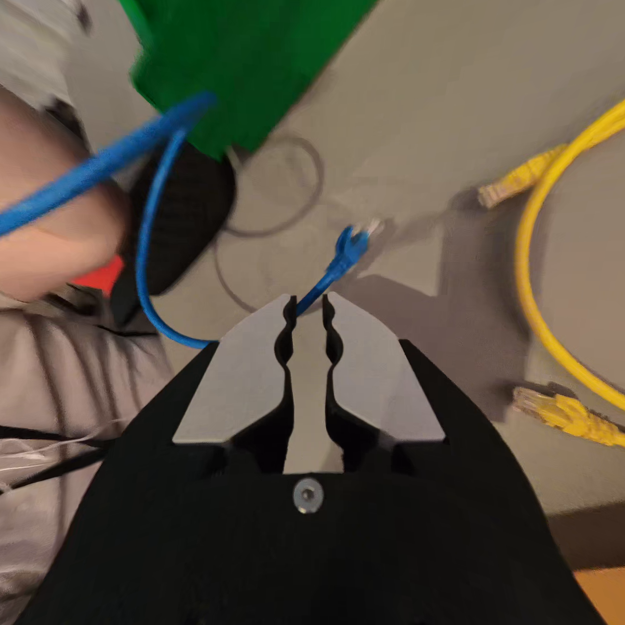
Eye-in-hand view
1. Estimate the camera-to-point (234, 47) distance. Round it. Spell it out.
Fifteen centimetres
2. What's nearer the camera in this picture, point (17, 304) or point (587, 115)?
Point (587, 115)
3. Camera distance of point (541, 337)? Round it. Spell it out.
Thirteen centimetres
